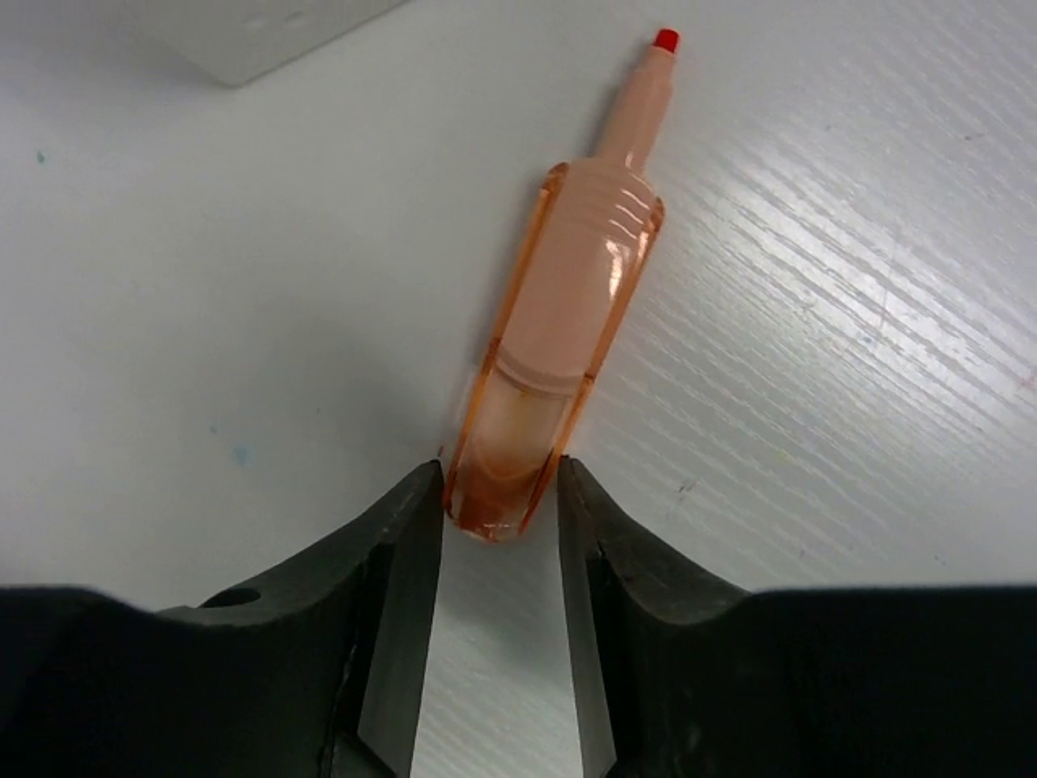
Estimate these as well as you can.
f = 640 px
Input: Could you tell me how long the orange marker is in the real world?
Output: I'd put the orange marker at 11.9 cm.
